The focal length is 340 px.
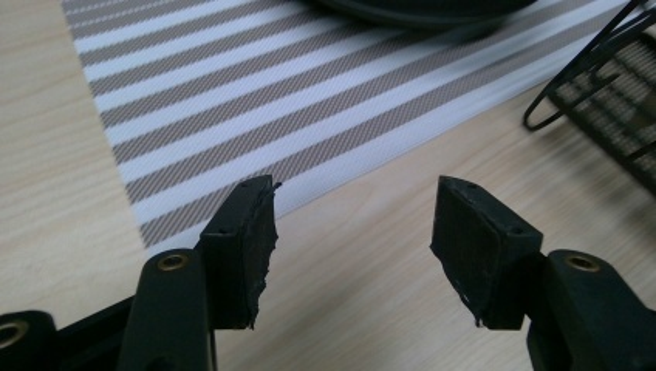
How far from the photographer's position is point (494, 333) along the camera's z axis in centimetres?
13.7

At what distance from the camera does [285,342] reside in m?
0.130

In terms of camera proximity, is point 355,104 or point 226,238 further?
point 355,104

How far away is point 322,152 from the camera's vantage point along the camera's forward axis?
0.551 feet

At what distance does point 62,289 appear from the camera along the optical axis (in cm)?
13.3

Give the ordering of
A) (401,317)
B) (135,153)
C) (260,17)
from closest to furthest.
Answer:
(401,317) < (135,153) < (260,17)

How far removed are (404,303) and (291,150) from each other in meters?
0.088

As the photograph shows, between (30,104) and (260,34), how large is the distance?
4.91 inches

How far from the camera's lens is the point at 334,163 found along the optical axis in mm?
166

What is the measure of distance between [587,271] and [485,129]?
13.2cm

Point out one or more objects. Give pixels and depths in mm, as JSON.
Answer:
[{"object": "rack", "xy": [611, 99], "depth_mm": 151}]

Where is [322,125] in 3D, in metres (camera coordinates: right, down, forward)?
(-0.003, -0.031, 0.175)

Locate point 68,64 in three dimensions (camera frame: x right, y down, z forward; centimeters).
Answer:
(-14.1, -6.6, 18.1)

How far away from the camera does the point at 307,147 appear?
0.168 m

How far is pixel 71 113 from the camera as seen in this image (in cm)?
16.8

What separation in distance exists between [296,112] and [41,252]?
128 mm

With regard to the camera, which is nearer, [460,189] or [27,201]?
[460,189]

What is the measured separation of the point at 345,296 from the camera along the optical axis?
139mm
